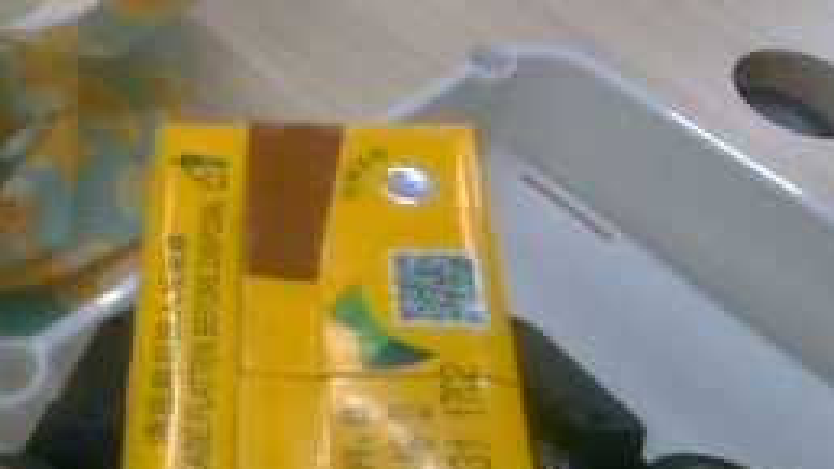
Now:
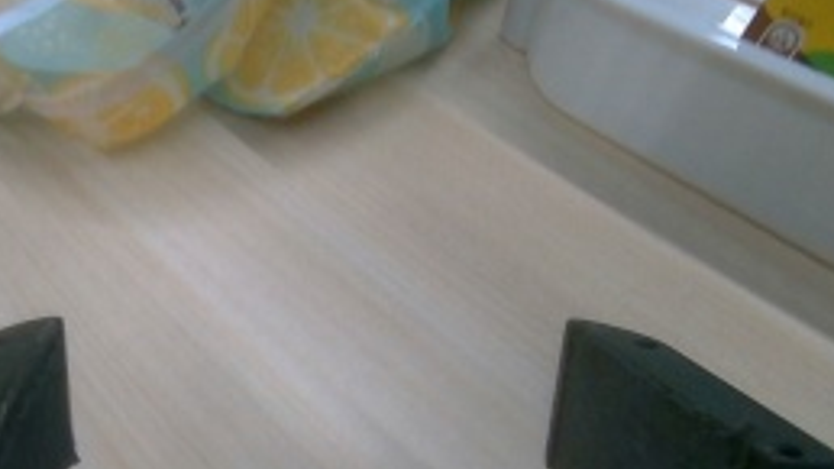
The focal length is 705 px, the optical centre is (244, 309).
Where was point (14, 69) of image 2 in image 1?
out of view
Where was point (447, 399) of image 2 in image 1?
out of view
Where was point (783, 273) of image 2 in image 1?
out of view
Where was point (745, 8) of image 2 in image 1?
hidden
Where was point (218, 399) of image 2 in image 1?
out of view
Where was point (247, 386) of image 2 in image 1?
out of view
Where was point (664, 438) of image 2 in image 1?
on the gripper
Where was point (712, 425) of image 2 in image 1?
on the gripper
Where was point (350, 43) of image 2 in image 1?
out of view
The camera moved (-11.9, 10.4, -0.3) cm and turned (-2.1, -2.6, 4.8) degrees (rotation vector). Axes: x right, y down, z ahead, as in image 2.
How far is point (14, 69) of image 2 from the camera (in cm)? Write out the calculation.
Match in image 1: out of view, so can't triangulate
Depth by eye ≈ 15.8 cm
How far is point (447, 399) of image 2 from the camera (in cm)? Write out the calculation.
Match in image 1: out of view, so can't triangulate
Depth by eye ≈ 14.3 cm
